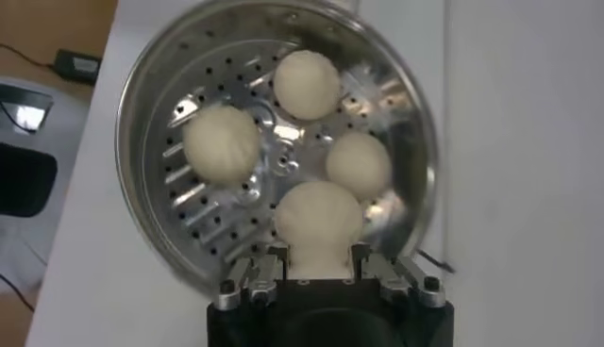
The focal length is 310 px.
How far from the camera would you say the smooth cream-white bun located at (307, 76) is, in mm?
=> 324 millimeters.
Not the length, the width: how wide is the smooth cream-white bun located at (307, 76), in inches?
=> 2.8 inches.
